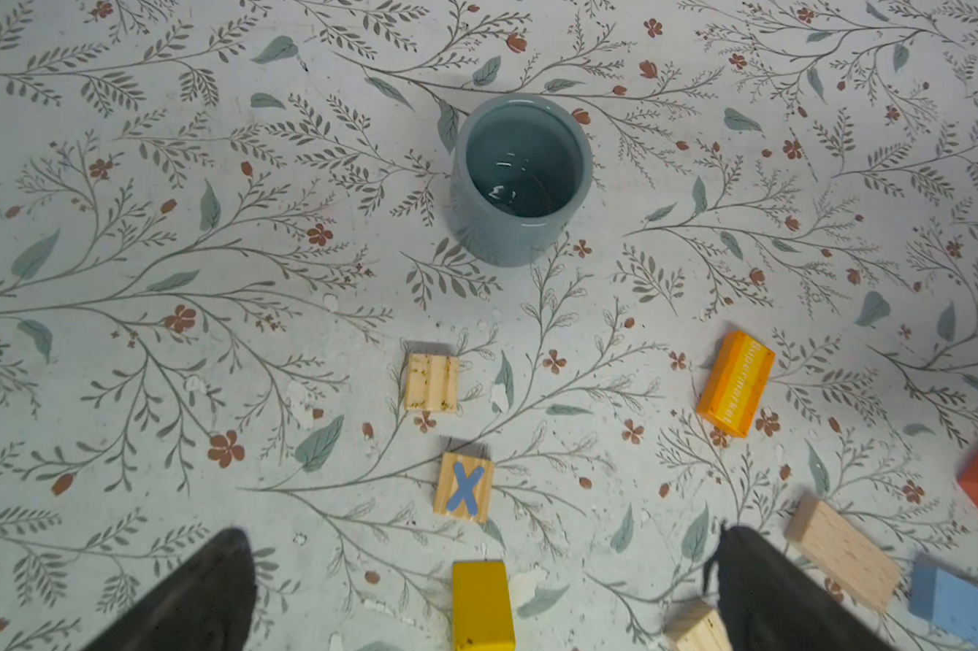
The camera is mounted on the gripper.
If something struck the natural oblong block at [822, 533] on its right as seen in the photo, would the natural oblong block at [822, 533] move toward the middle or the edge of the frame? The middle.
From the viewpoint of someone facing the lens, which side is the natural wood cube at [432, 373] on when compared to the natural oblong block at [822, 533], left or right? Right.
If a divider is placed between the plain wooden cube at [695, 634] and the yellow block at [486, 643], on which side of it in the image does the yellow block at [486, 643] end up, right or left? Left.
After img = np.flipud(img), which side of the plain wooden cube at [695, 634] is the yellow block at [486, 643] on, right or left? Left.
